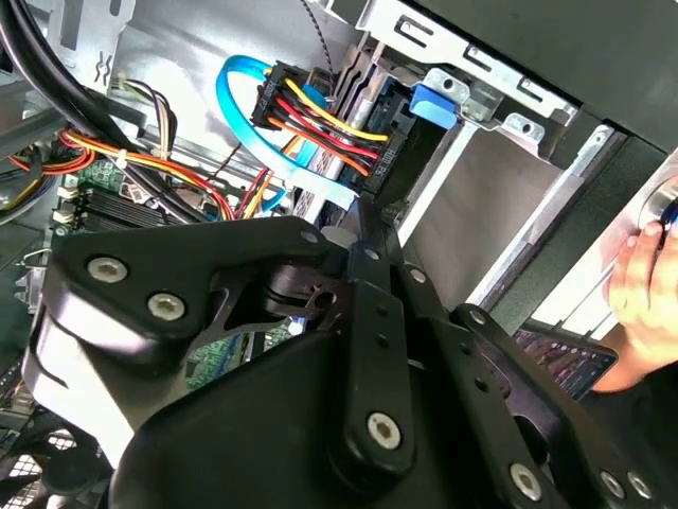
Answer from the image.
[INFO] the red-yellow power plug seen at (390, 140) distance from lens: 15.6 cm
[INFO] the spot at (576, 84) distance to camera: 13.6 cm
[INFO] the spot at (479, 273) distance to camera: 22.3 cm
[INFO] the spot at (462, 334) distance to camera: 9.8 cm
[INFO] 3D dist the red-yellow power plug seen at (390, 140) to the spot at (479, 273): 10.2 cm
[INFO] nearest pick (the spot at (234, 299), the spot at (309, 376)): The spot at (309, 376)
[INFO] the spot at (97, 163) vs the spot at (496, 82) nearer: The spot at (496, 82)
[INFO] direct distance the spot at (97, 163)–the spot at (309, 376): 28.5 cm
